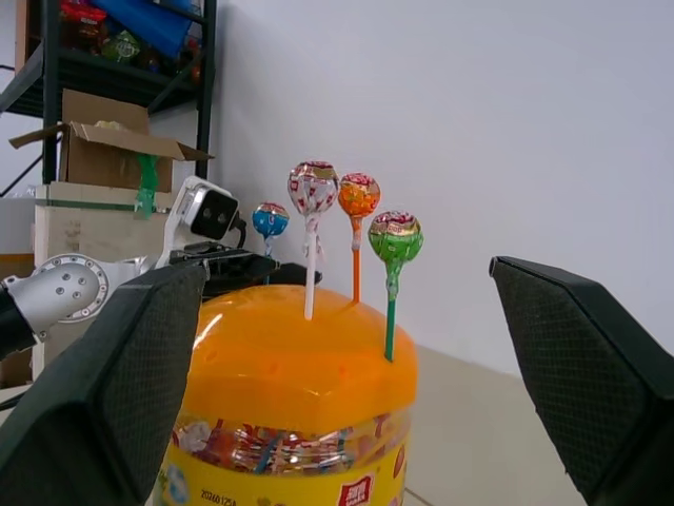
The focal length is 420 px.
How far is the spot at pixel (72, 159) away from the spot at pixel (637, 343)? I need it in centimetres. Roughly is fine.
roughly 106 cm
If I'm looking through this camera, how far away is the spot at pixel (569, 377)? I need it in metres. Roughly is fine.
roughly 0.07 m
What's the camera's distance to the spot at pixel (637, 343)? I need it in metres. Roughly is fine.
roughly 0.06 m
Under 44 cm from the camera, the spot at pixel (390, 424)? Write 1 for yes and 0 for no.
1
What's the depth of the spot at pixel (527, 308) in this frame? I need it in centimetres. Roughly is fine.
roughly 8 cm
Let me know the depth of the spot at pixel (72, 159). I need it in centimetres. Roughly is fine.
roughly 90 cm
